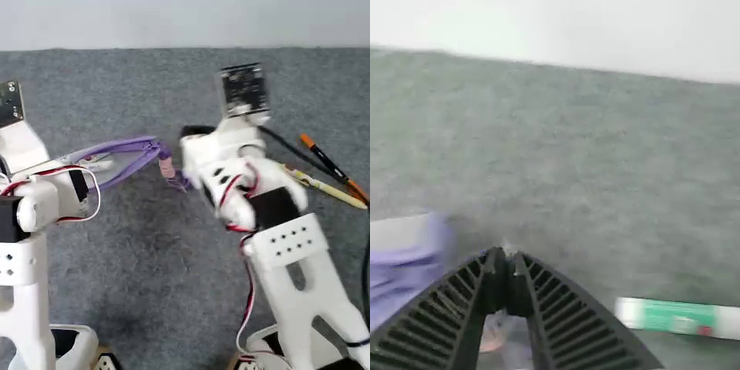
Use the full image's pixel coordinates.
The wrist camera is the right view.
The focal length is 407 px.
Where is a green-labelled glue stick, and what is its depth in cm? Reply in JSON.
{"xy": [688, 318], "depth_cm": 26.2}
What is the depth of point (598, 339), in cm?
9.1
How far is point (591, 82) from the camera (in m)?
0.420
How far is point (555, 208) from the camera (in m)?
0.340
